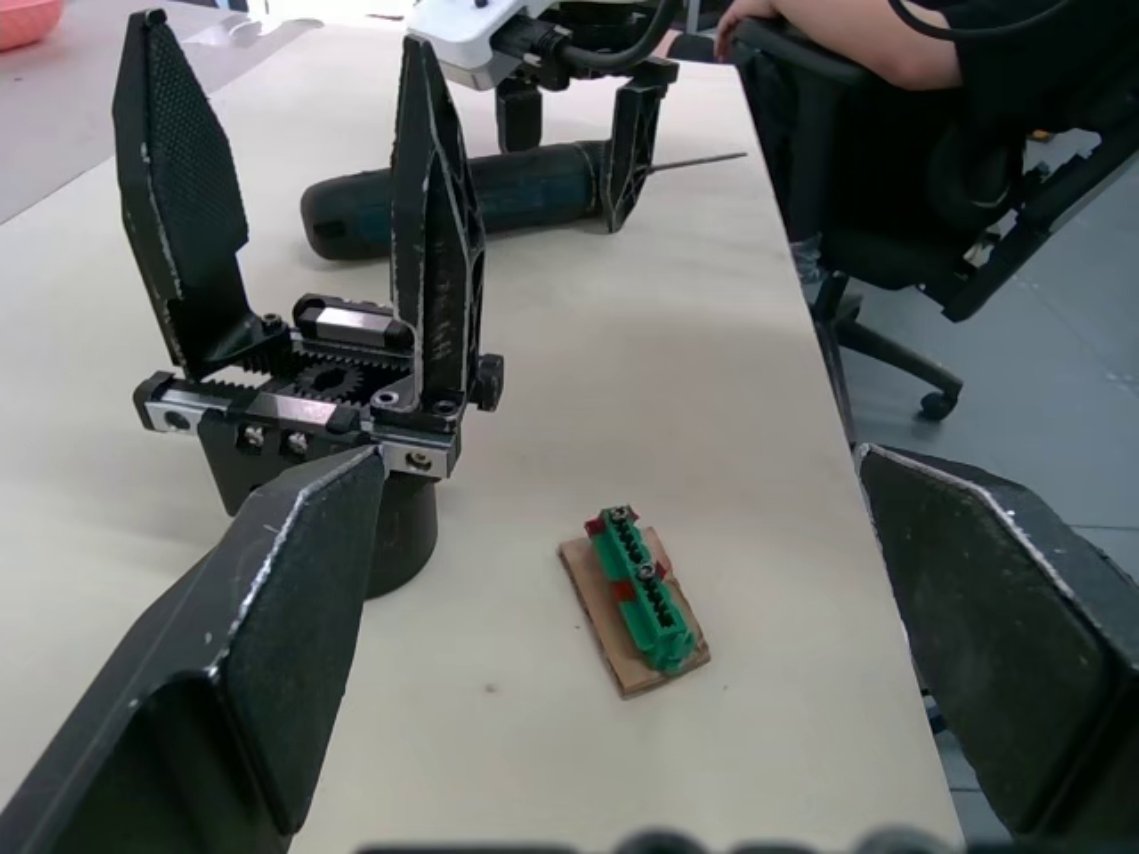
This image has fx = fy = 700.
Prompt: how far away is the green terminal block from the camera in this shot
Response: 6.9 inches

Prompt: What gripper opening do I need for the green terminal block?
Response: 0.5 inches

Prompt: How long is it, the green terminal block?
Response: 1.9 inches

